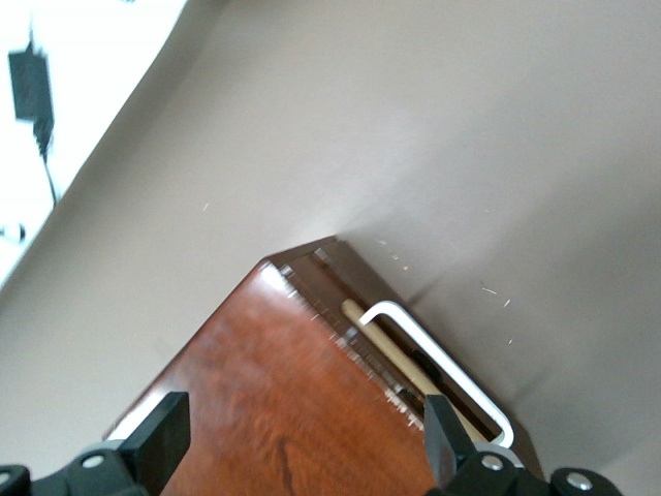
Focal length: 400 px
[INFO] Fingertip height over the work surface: 35.0 cm
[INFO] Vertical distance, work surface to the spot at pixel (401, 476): 20.9 cm
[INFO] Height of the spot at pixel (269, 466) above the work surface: 20.9 cm
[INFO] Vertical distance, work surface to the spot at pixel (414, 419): 20.8 cm
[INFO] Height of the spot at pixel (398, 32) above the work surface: 0.0 cm
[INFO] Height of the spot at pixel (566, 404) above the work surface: 0.0 cm
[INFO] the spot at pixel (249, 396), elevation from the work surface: 20.9 cm
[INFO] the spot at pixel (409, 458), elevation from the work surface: 20.9 cm
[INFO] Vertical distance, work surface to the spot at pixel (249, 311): 21.0 cm
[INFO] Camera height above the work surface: 49.7 cm
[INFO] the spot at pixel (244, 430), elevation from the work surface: 20.9 cm
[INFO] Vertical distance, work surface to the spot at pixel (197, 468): 20.9 cm
